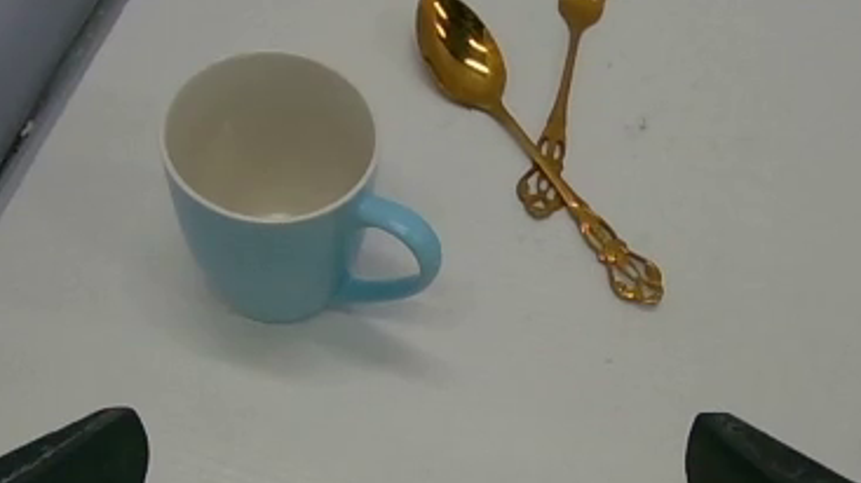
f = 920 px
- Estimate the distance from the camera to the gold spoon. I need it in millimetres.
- 474 millimetres
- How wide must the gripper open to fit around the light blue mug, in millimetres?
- 82 millimetres
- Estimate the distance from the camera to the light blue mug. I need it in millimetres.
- 386 millimetres
